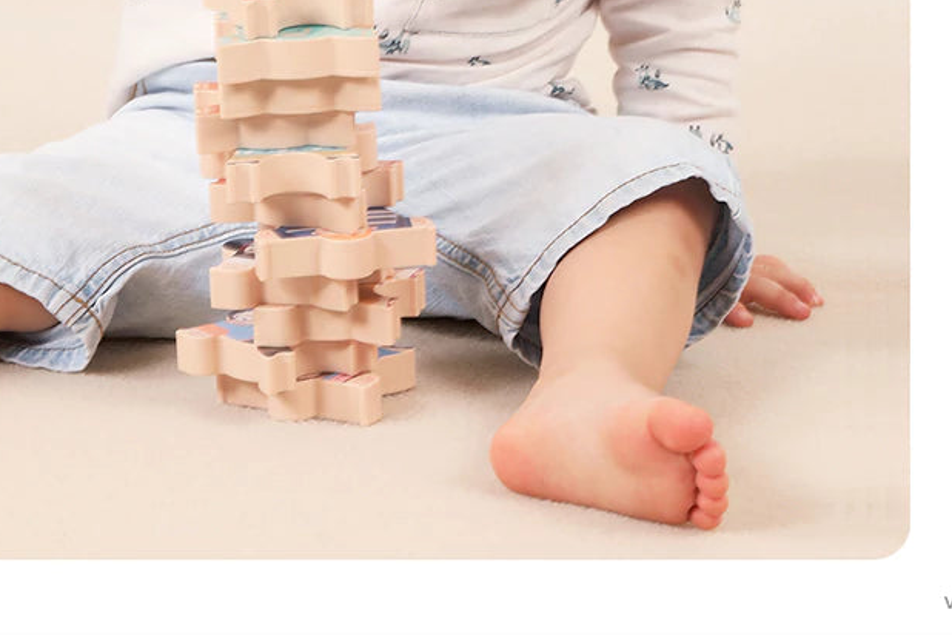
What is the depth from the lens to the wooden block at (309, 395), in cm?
144.0
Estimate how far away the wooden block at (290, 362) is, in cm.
144.9
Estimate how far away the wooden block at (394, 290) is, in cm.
145.2
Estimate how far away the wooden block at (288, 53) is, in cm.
141.8
